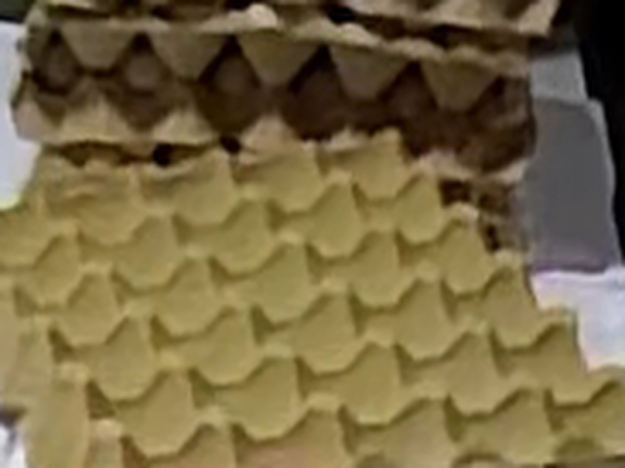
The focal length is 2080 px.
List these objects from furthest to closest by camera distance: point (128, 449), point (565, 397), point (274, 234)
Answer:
point (274, 234) → point (565, 397) → point (128, 449)

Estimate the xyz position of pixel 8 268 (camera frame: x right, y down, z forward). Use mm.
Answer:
(-156, 17, 1066)

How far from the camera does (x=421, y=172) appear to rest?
1.233 metres

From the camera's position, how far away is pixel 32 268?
1064 mm

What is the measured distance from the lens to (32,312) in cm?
102.9

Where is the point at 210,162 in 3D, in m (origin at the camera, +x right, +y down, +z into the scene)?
(-0.061, -0.043, 1.240)

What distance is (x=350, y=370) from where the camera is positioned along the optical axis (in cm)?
99.5

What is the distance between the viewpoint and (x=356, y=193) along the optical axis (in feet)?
3.863

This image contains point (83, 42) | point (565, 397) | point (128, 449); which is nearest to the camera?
point (128, 449)

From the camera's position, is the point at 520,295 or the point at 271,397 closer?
the point at 271,397

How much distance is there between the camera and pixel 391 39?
1.265 m

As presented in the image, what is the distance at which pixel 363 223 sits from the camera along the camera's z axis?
114.9cm

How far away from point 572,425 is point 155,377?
195 mm

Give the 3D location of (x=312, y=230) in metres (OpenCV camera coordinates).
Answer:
(0.000, -0.002, 1.131)

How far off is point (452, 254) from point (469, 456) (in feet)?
0.662

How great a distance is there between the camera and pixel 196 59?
1262 mm

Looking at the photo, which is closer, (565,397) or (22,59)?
(565,397)

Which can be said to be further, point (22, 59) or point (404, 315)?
point (22, 59)

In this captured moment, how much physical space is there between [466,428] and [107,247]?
23.5 cm

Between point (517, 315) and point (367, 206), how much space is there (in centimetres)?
14.4

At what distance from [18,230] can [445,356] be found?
0.244m

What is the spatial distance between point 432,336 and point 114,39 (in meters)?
0.321

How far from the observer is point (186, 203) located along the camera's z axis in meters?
1.153
